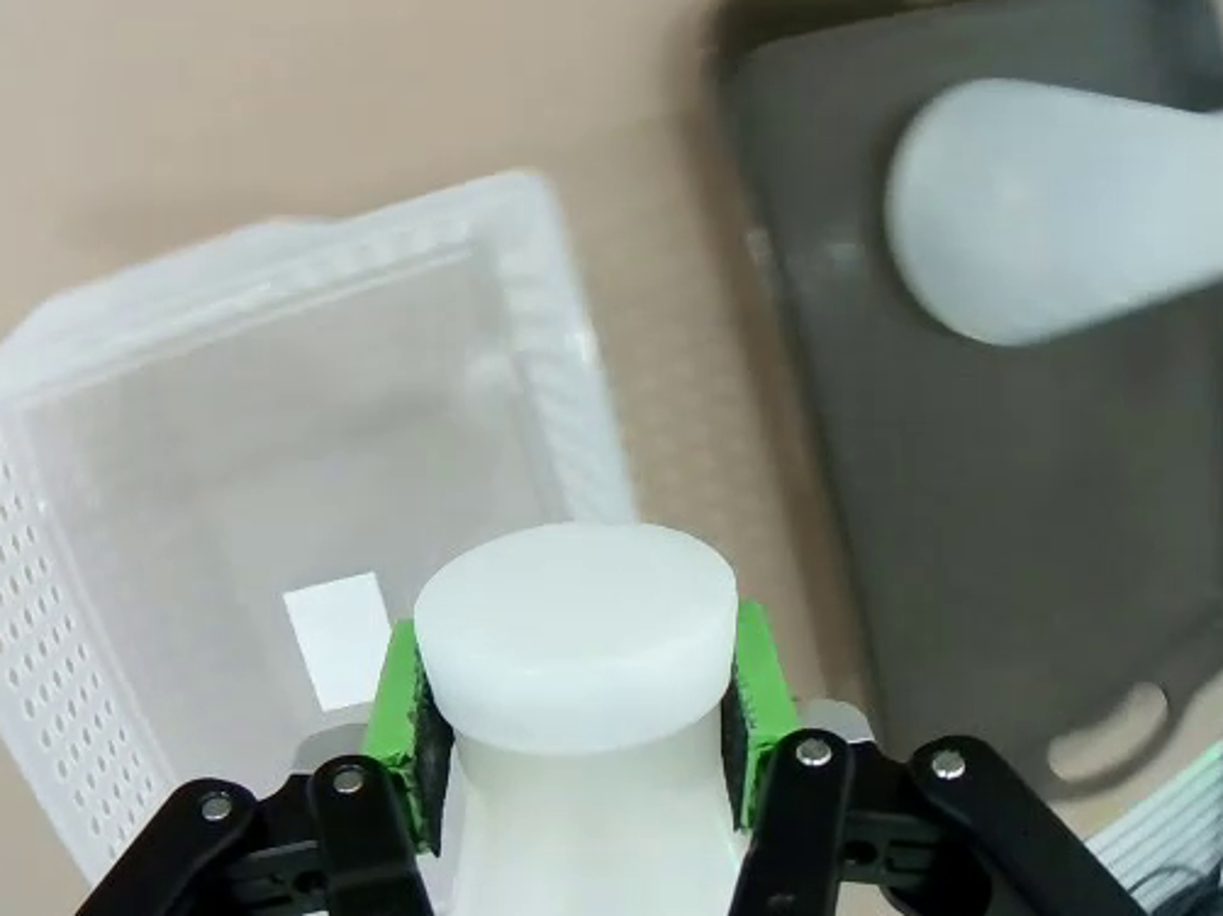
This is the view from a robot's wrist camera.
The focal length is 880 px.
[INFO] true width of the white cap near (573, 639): 4.7 cm
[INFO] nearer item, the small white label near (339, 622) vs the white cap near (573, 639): The white cap
